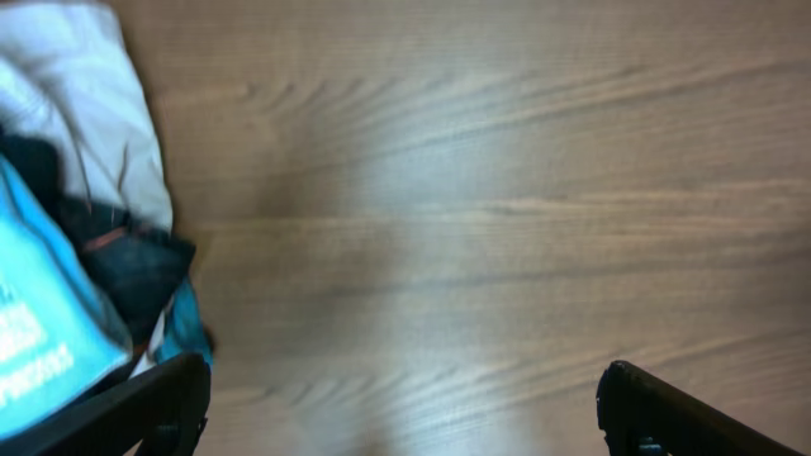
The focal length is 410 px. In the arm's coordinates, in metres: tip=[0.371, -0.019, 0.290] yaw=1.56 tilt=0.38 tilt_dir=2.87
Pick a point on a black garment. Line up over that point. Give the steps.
Black garment: pixel (133, 257)
Spot straight below the gripper: (373, 236)
Gap right in the image: about -0.167 m
Gap up in the image: about -0.005 m
Image right, in the arm's axes = (cos(yaw), sin(yaw)) = (cos(1.56), sin(1.56)) = (0.011, 1.000)
Image up, in the arm's axes = (-sin(yaw), cos(yaw)) = (-1.000, 0.011)
Move = gap right * image right + gap up * image up = -0.167 * (0.011, 1.000) + (-0.005) * (-1.000, 0.011) = (0.003, -0.167) m
Target = tip + move = (0.371, -0.019) + (0.003, -0.167) = (0.374, -0.186) m
Distance to move = sqrt(0.003^2 + (-0.167)^2) = 0.167 m
Lined up before the move (within 0.02 m)? 0.167 >= 0.02, so no
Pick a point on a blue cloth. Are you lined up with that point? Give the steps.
Blue cloth: pixel (66, 343)
Spot straight below the gripper: (373, 236)
Gap right in the image: about -0.179 m
Gap up in the image: about -0.046 m
Image right, in the arm's axes = (cos(yaw), sin(yaw)) = (cos(1.56), sin(1.56)) = (0.011, 1.000)
Image up, in the arm's axes = (-sin(yaw), cos(yaw)) = (-1.000, 0.011)
Move = gap right * image right + gap up * image up = -0.179 * (0.011, 1.000) + (-0.046) * (-1.000, 0.011) = (0.044, -0.180) m
Target = tip + move = (0.371, -0.019) + (0.044, -0.180) = (0.415, -0.199) m
Distance to move = sqrt(0.044^2 + (-0.180)^2) = 0.185 m
Lined up (within 0.02 m)? 0.185 >= 0.02, so no
